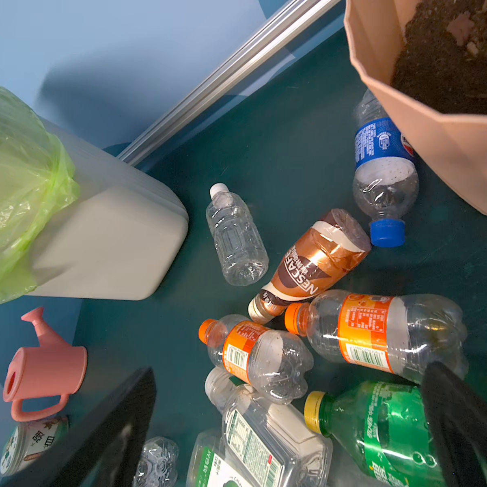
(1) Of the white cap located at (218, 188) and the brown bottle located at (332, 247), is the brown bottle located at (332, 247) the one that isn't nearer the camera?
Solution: No.
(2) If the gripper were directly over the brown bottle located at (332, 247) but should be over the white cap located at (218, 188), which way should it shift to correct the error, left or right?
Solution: Left.
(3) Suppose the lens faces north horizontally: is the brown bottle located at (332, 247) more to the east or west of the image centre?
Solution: East.
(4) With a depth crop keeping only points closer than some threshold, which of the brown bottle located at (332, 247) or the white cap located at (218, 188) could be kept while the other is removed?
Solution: The brown bottle.
